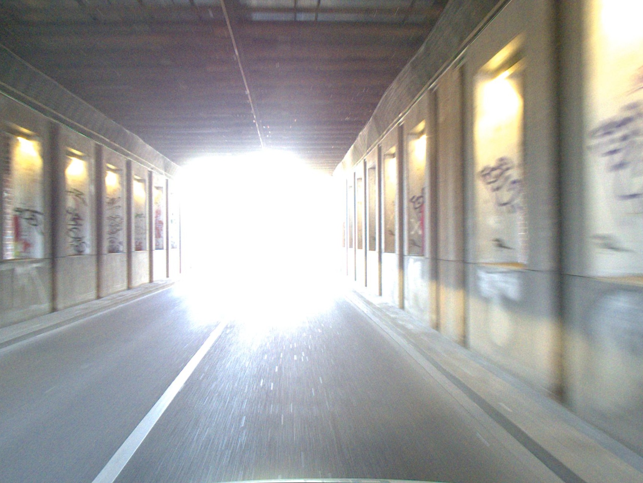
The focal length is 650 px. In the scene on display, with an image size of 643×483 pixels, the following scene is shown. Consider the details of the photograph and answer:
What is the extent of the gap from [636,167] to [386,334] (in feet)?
19.9

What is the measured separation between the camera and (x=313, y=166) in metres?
29.1

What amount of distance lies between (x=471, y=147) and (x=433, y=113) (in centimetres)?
258

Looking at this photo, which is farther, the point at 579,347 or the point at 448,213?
the point at 448,213

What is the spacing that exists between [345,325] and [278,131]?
9092mm

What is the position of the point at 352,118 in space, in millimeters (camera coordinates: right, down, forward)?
(836, -3212, 17744)

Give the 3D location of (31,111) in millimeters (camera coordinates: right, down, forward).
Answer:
(-5450, -2326, 12070)

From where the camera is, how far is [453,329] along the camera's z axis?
958 centimetres

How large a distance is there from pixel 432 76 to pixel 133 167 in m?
11.7

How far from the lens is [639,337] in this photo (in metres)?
4.54

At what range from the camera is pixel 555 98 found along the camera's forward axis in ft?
20.4

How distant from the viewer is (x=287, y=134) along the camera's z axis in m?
20.0

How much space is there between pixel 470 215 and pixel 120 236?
1296cm

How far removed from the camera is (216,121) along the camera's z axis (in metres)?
17.7

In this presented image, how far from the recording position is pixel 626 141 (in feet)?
17.1

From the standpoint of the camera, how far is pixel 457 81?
9390mm

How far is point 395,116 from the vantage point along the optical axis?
15.0 metres

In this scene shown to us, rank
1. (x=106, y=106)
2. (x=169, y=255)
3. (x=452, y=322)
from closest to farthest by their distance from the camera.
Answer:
(x=452, y=322)
(x=106, y=106)
(x=169, y=255)

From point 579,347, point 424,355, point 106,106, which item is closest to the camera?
point 579,347

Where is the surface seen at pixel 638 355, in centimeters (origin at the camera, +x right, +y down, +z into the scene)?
(220, 75, 457)

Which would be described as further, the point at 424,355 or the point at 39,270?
the point at 39,270

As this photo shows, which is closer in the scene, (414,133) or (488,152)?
(488,152)

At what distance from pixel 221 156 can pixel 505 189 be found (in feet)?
60.0
